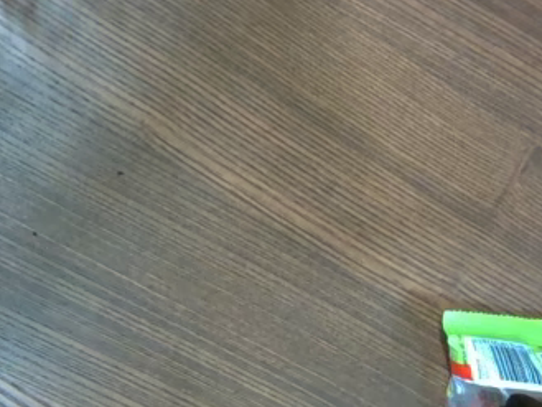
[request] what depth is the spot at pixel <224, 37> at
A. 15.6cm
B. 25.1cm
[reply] B
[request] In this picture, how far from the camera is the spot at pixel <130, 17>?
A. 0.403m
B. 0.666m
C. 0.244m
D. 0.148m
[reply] C
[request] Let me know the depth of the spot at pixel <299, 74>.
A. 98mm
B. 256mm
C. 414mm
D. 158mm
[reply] B
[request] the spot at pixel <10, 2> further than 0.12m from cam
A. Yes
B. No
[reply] A
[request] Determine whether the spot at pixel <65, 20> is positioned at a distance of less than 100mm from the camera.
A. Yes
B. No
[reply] B
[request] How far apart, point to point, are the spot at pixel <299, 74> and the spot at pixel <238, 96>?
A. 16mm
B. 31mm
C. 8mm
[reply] B
